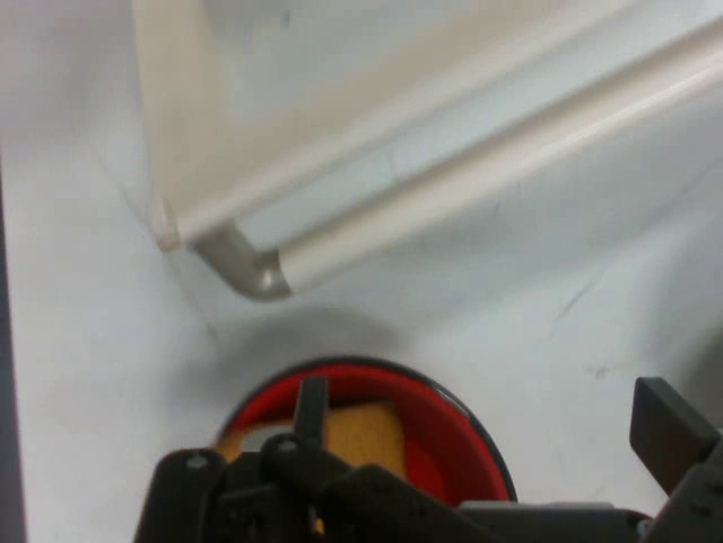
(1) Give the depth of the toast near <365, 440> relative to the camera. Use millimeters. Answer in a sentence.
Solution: The depth is 349mm.
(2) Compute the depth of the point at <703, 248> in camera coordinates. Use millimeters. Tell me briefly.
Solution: 351mm.
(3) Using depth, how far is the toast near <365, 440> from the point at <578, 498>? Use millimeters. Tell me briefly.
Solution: Estimated: 117mm.
